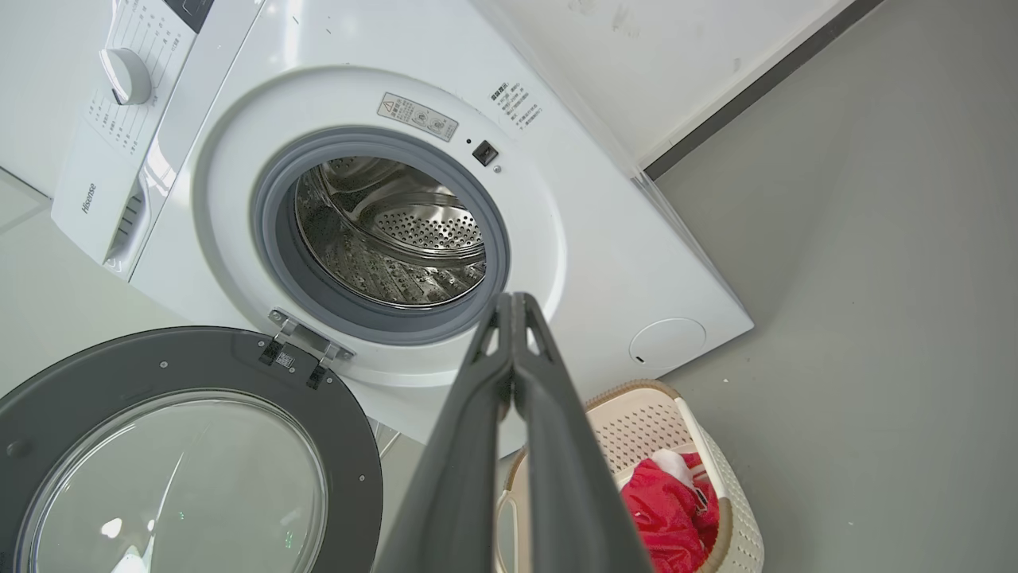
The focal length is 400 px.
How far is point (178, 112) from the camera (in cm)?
41.9
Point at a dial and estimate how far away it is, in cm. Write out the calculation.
Position in the image: (127, 75)
Opposite edges: (110, 81), (146, 67)
Size in pixels = √((146 - 110)² + (81 - 67)²) = 39 px
Actual size ≈ 3.8 cm
Distance from the camera = focal length · actual size / size in pixels = 400 · 3.8 / 39 = 39.0 cm
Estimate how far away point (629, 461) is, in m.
0.61
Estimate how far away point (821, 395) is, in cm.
49.0
